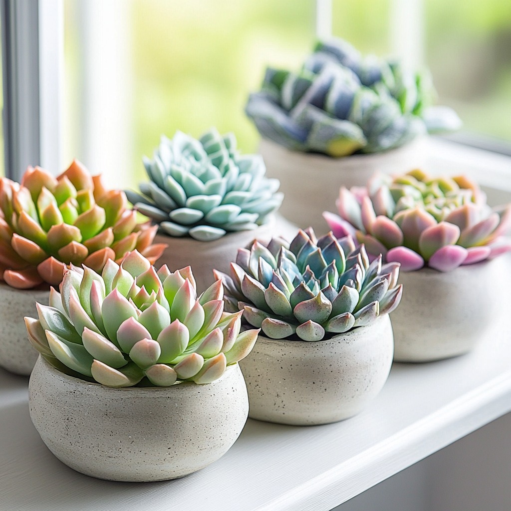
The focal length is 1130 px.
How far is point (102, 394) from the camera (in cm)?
49.1
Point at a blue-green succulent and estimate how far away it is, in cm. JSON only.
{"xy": [347, 104], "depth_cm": 75.6}
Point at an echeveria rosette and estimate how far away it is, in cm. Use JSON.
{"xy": [137, 326], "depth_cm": 48.2}
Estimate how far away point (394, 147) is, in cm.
77.4
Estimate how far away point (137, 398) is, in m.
0.490
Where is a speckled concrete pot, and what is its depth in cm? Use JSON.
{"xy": [135, 424], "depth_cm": 49.1}
